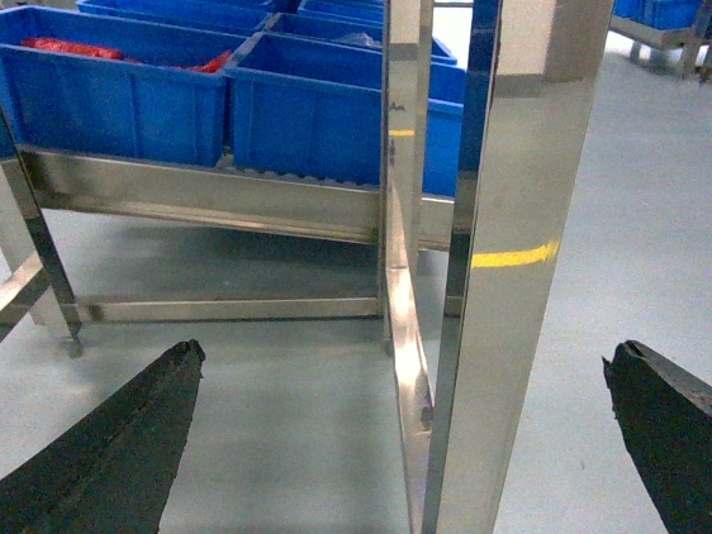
forward distance from the fingertips along the approach axis to the steel post at (499, 243): 11 cm
the steel post at (499, 243) lateral position vs fingertips: 5 cm to the right
